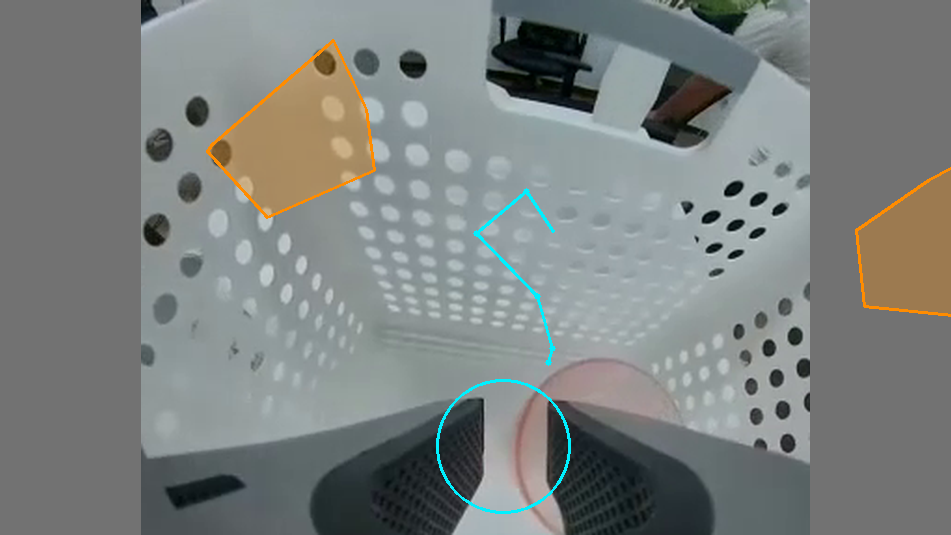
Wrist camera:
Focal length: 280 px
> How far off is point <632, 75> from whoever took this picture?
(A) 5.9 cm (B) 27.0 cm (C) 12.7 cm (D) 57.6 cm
(B) 27.0 cm
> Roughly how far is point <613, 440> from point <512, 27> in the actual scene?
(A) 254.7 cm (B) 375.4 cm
(A) 254.7 cm
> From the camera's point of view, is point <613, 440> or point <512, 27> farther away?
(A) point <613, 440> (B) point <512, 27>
(B) point <512, 27>
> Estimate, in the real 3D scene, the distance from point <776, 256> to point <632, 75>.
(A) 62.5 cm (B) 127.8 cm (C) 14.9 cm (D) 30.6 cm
(D) 30.6 cm
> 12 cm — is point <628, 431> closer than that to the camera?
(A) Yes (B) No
(A) Yes
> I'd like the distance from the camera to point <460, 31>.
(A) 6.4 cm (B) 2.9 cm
(A) 6.4 cm
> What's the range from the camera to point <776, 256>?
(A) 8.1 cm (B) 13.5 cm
(A) 8.1 cm
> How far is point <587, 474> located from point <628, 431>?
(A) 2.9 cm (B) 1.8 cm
(B) 1.8 cm
